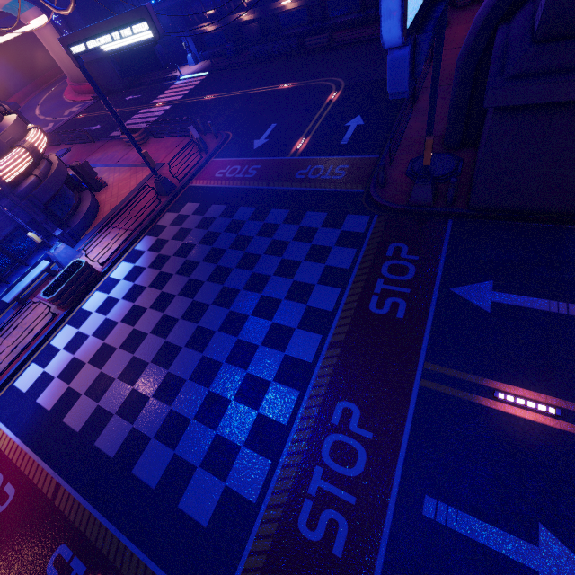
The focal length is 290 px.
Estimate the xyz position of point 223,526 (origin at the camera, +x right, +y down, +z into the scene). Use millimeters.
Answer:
(-1493, 5566, 6684)

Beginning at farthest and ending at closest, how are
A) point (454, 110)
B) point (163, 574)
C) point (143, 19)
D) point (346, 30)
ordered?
point (346, 30)
point (454, 110)
point (143, 19)
point (163, 574)

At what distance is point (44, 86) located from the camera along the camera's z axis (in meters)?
59.4

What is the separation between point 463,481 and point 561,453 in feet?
6.65

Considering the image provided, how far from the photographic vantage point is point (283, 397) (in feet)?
26.5

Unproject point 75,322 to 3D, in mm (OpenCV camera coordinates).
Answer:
(-9221, 1501, 12477)

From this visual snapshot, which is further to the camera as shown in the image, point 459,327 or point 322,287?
point 322,287

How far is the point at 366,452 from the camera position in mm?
6789

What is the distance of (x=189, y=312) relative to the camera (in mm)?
11000

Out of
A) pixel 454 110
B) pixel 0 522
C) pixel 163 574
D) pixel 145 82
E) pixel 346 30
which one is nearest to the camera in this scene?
pixel 163 574

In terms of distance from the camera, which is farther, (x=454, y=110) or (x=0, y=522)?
(x=454, y=110)

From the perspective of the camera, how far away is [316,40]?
24875mm

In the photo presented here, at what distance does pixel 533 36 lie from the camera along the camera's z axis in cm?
684

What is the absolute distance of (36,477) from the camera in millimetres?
8672

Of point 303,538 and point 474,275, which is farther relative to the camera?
point 474,275

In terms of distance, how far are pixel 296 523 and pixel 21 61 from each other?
3521 inches

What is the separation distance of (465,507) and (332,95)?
21493 millimetres

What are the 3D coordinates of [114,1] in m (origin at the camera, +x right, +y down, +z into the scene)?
(-19.81, -32.78, 32.94)

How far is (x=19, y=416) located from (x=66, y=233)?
9.63m

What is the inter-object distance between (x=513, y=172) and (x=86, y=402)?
15437 millimetres

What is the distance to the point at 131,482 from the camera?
7828 millimetres

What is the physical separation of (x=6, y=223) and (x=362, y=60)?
965 inches

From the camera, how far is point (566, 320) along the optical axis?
7297 mm
